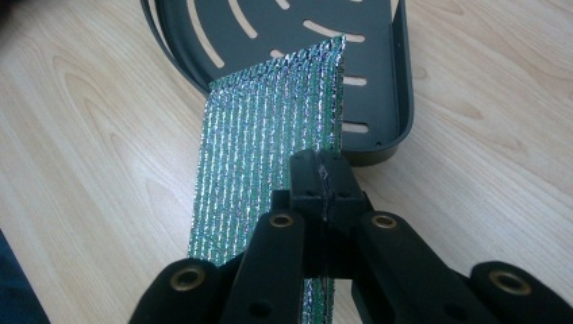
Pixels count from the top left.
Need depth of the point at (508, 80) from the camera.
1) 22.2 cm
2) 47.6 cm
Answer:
1
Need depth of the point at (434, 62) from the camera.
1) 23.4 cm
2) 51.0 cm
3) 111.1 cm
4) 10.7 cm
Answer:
1
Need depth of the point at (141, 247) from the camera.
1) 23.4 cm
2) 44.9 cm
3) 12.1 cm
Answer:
1
